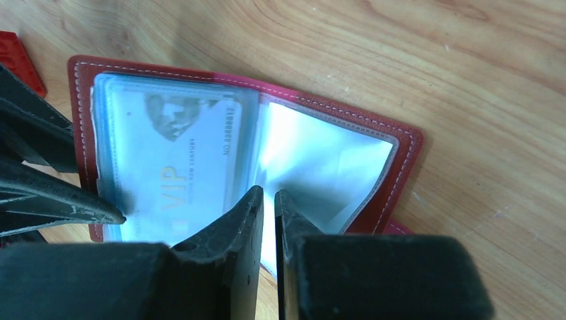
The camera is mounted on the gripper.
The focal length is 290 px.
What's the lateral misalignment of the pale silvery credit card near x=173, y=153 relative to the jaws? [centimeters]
4.4 cm left
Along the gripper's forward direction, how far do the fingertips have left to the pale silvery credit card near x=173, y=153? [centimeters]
0.7 cm
